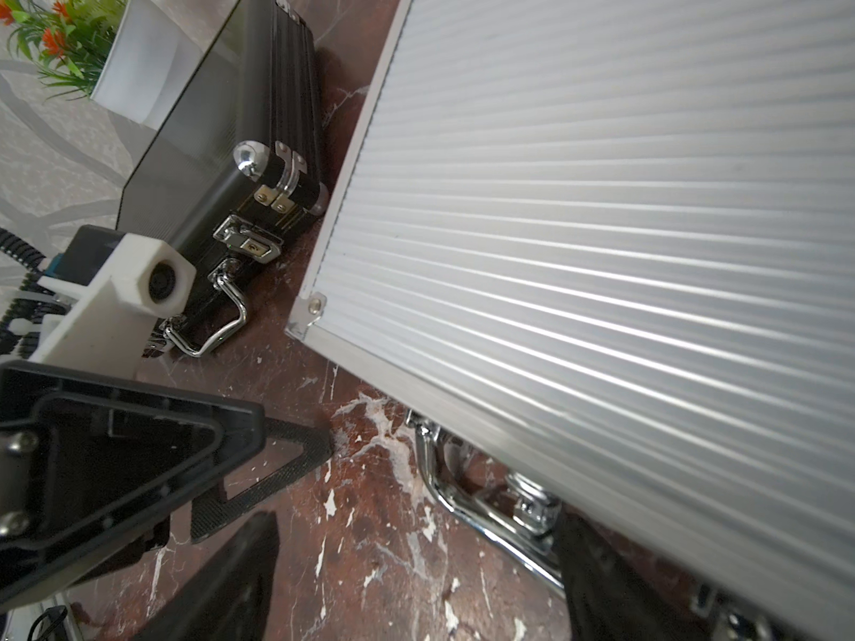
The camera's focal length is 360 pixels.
I'm trying to aim at the chrome latch located at 239,234 — tell me the sideways and up/down shift. In cm, please.
=> Left by 12.0 cm, then up by 2.8 cm
